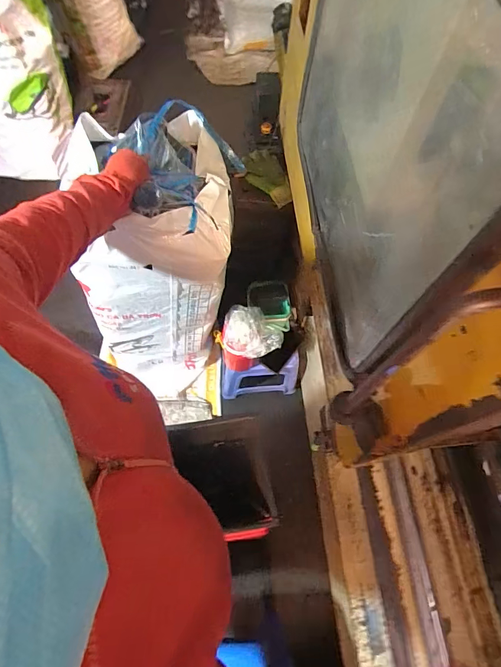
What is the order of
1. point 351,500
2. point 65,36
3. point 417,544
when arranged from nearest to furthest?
point 417,544, point 351,500, point 65,36

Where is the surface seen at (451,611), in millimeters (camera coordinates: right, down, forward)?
(274, 380, 511)

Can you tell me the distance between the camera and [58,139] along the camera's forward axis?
1732 mm

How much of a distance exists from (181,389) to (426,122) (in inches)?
45.36

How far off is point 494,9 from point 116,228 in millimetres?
574

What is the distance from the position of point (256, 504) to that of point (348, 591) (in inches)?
13.75

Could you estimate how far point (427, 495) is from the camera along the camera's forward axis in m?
0.577

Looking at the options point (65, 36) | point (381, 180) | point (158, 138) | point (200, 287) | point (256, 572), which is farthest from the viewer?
point (65, 36)

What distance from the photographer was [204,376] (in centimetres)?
145.5

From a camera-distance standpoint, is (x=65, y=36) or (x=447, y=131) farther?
(x=65, y=36)

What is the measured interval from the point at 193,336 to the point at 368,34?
31.65 inches

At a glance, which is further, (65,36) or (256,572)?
(65,36)

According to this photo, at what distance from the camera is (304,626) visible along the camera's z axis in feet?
3.551

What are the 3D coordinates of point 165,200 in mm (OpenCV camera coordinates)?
(-144, -227, 637)

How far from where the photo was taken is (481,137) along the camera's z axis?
520 mm

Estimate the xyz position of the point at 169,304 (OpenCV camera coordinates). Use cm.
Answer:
(-19.4, -6.8, 89.5)

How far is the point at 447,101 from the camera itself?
1.625 ft

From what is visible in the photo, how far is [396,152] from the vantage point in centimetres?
58.6

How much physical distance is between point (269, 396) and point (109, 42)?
213.8cm

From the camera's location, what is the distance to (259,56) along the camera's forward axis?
2358 millimetres

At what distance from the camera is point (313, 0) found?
0.653 m

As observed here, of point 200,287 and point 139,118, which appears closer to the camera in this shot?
point 139,118

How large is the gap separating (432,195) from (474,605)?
0.606 m
